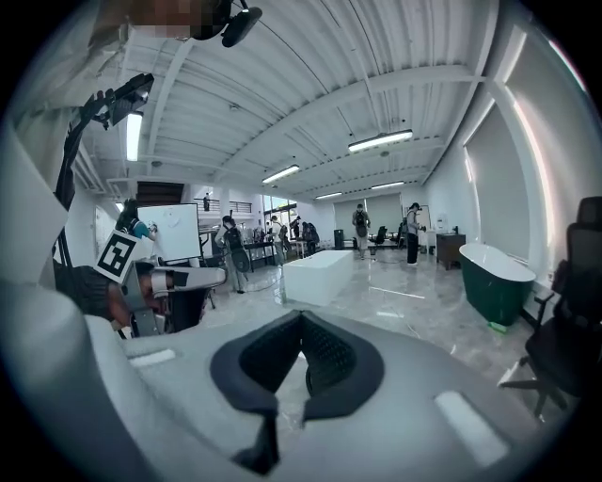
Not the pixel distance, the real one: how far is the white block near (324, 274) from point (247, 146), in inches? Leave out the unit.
106.9
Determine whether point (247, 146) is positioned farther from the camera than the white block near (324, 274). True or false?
true
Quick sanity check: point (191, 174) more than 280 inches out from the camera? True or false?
false
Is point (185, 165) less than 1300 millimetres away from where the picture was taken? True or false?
false
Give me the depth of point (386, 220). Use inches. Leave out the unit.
193.5
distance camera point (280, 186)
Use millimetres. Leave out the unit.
4557
